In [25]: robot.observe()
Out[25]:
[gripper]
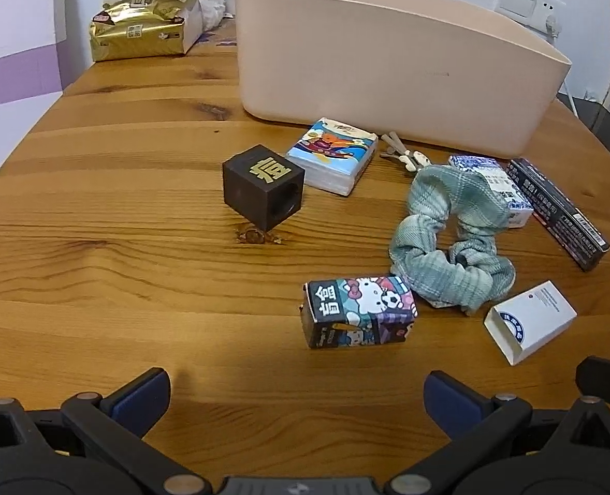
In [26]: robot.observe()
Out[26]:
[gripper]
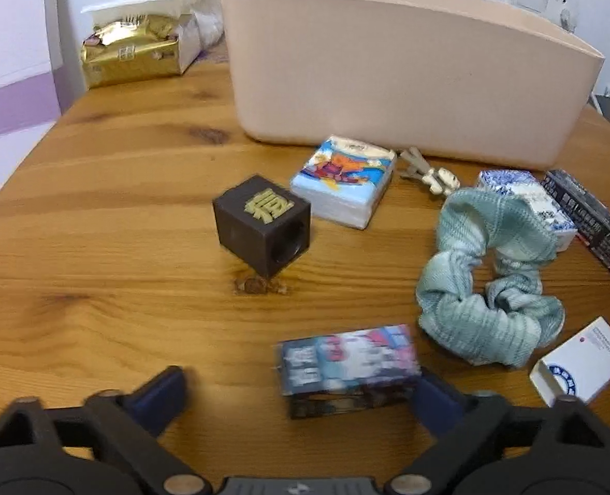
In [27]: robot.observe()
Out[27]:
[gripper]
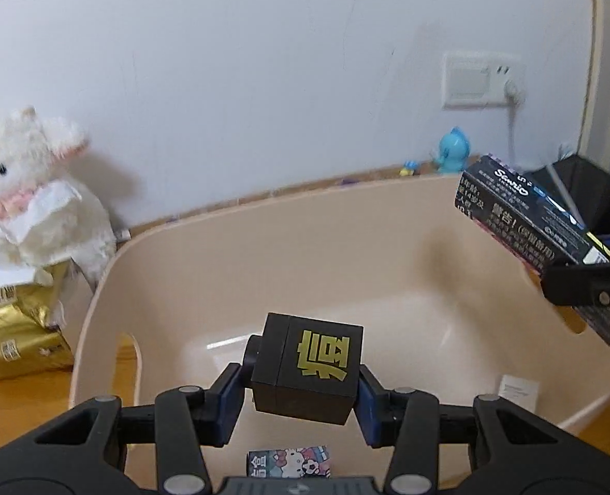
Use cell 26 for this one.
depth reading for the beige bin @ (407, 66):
22 cm.
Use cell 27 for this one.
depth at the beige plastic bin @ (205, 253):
27 cm.
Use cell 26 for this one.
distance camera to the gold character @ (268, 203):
19 cm.
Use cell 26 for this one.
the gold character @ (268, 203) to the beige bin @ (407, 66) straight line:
13 cm.
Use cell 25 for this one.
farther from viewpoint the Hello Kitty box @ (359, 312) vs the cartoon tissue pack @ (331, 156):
The cartoon tissue pack.
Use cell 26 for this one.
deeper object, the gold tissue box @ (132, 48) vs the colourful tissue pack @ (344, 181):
The gold tissue box.
